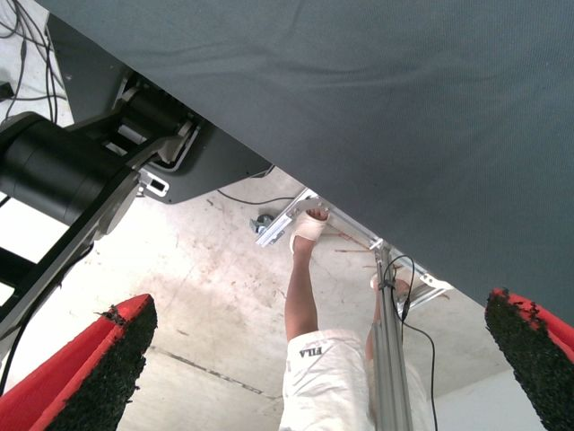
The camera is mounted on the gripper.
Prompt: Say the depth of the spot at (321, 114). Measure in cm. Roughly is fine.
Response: About 24 cm

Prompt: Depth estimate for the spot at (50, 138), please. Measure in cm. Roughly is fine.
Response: About 48 cm

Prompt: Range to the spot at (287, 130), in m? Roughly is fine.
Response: About 0.25 m

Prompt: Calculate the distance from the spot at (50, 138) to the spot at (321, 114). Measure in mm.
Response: About 429 mm

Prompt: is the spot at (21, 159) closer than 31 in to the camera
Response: Yes

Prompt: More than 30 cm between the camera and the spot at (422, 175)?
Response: No

